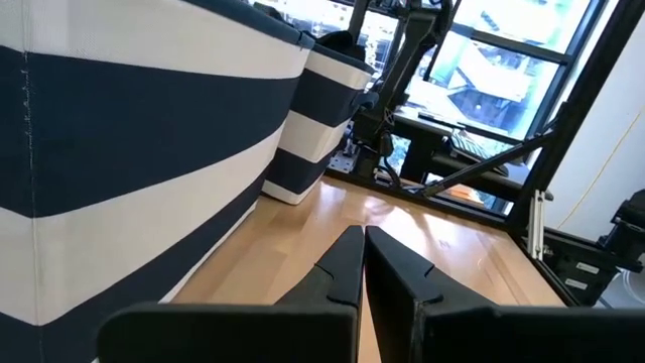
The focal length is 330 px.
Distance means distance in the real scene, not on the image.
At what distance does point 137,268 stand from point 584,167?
9.928ft

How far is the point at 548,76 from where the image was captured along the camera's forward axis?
9.149 ft

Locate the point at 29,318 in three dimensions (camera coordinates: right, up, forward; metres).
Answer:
(-0.142, -0.064, 0.155)

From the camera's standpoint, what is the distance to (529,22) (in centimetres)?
270.2

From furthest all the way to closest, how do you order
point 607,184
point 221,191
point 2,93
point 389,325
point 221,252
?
point 607,184 → point 221,252 → point 221,191 → point 2,93 → point 389,325

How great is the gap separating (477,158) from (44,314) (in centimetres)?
108.0

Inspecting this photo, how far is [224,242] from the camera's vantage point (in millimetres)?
442

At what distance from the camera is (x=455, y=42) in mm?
2874

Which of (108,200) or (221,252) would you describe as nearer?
(108,200)

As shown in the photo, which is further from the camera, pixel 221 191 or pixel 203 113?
pixel 221 191

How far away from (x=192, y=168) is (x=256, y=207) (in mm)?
342

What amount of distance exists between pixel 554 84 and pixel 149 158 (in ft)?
11.351

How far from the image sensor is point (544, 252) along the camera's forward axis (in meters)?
0.722

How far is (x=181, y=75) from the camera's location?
0.520 feet

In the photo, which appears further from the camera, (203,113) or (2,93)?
(203,113)

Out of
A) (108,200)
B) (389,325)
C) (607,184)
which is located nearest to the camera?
(389,325)

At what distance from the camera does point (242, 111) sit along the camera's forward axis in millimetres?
245

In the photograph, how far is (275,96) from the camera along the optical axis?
299 millimetres

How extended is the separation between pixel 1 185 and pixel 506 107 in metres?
3.385

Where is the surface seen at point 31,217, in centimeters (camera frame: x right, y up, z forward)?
(-11.9, -1.3, 13.0)

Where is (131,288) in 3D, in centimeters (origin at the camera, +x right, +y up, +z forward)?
(-13.1, -7.1, 21.9)

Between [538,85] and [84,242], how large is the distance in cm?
344.3

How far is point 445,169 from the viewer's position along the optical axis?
1042mm
